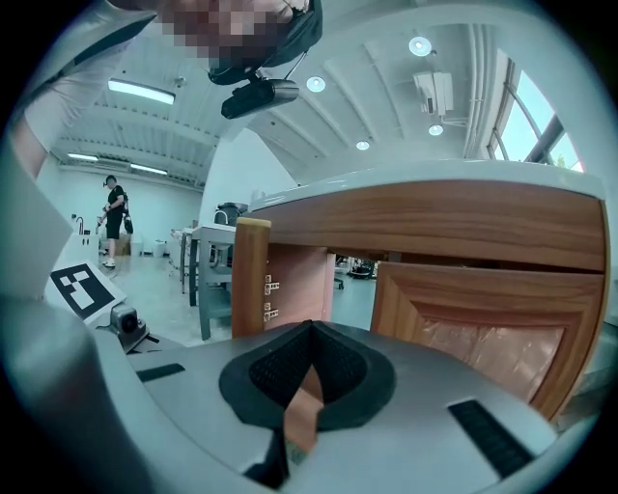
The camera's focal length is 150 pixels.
* **the sink counter at (x=406, y=178) depth from viewpoint:** 0.13 m.
* **the spot at (x=205, y=205) or the spot at (x=238, y=180) farther away:** The spot at (x=238, y=180).
* **the spot at (x=395, y=140) z-depth:** 5.62 m.
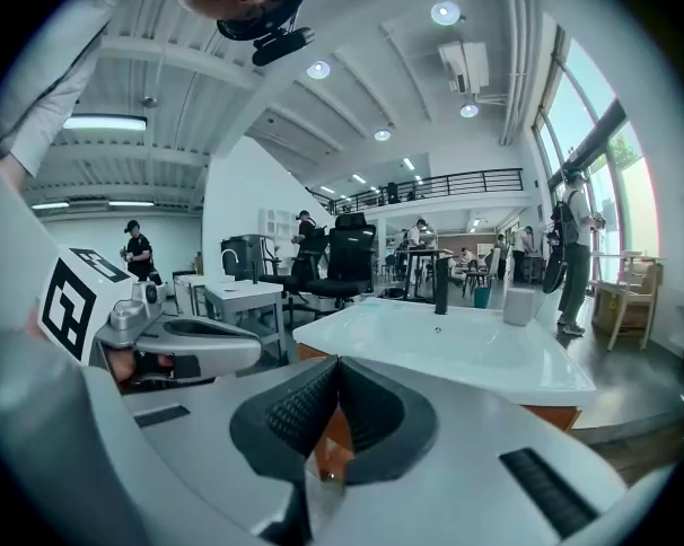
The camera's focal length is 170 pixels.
* **the spot at (x=268, y=265) depth from viewpoint:** 2.68 m.
* **the black tap at (x=440, y=283) or the basin at (x=458, y=341) farther away:** The black tap.
* **the spot at (x=403, y=291) z-depth:** 2.71 m.
